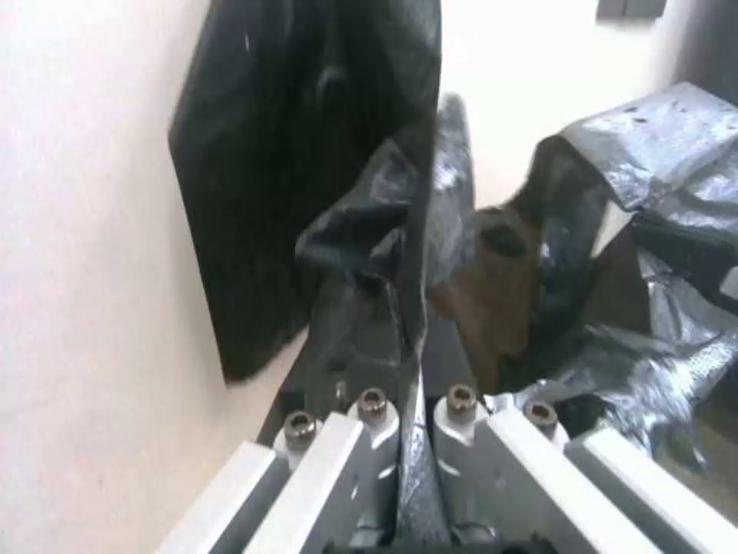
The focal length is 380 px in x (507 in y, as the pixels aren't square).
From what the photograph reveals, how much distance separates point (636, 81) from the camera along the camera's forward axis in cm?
67.2

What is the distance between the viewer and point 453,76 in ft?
1.46
